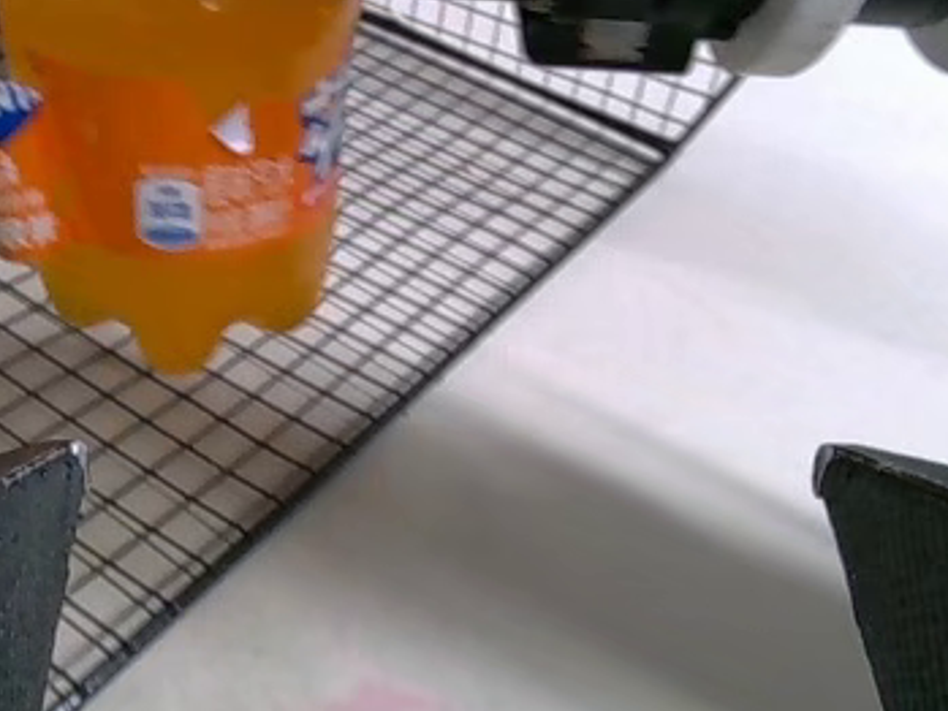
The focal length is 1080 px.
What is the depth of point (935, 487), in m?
0.084
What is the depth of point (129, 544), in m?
0.223
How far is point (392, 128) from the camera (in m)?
0.382
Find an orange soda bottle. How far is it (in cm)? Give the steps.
Location: (191, 90)
Endpoints: (9, 55), (346, 55)
Size in the image = 346 - 9 = 337 px
True size ≈ 6.1 cm
Distance = focal length · true size / size in the image = 1080 · 6.1 / 337 = 19.5 cm
